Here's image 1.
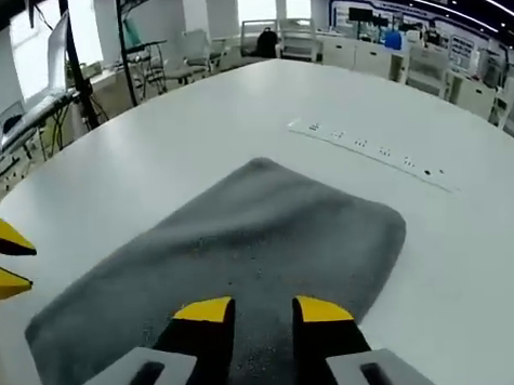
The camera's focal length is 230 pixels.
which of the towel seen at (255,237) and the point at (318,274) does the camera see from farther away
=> towel seen at (255,237)
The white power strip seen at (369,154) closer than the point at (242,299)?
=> Nope.
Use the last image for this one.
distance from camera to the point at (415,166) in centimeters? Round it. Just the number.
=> 28
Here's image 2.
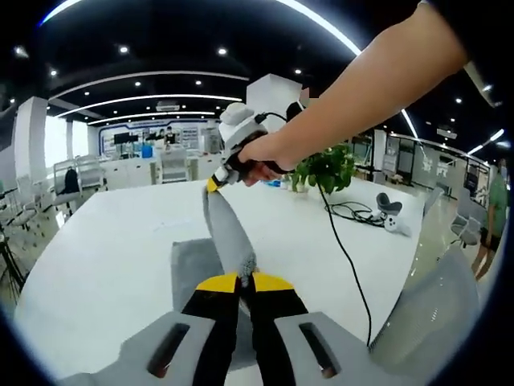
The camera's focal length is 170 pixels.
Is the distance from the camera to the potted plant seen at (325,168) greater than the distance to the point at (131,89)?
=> Nope.
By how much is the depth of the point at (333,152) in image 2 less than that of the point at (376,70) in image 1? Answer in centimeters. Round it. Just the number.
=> 118
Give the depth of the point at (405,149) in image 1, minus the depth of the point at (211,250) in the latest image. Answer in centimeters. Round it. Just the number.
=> -9
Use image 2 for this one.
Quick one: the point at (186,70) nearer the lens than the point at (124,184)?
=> Nope.
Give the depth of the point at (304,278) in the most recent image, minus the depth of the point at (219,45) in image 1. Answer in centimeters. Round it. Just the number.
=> -274
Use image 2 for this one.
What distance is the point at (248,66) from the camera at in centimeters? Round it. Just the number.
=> 303
